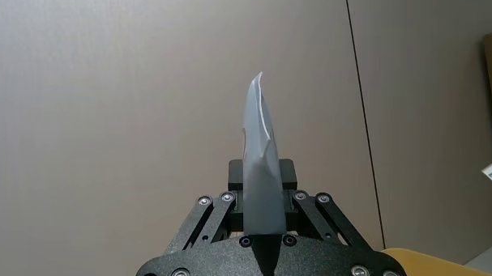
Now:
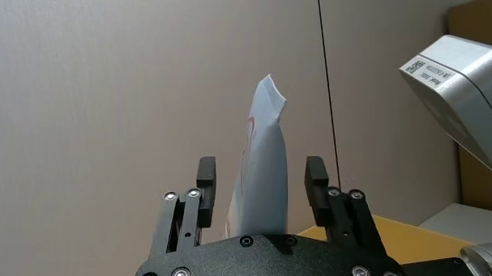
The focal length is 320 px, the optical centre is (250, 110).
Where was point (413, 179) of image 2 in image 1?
[456, 213]
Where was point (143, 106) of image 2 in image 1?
[188, 143]
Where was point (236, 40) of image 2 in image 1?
[274, 76]
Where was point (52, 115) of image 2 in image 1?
[106, 153]
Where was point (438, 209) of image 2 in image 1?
[485, 245]
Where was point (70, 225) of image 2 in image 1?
[120, 259]
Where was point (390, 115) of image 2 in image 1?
[428, 146]
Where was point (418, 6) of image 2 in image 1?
[452, 36]
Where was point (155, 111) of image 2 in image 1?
[199, 147]
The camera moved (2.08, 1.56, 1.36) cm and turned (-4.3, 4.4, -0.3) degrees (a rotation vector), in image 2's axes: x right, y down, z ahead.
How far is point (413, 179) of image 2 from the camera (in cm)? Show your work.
Match in image 1: (456, 213)
Lens distortion: small
Corrected for the turn = (456, 213) rotated by (4.3, -4.4, 0.3) degrees = (419, 184)
Shift in x = 419 - 413 = 6 px, too small to triangulate
Depth ≈ 74.3 cm
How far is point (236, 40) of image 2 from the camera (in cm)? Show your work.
Match in image 1: (274, 76)
Lens distortion: small
Corrected for the turn = (274, 76) rotated by (4.3, -4.4, 0.3) degrees = (250, 52)
Shift in x = 250 - 236 = 14 px
Pixels from centre = 250 - 250 = 0 px
Depth = (focal length × move right - pixels from centre × move ahead) / shift = (320 × 2.08 - 0 × 1.36) / 14 = (665.6 - 0) / 14 = 665.6 / 14 = 47.5 cm
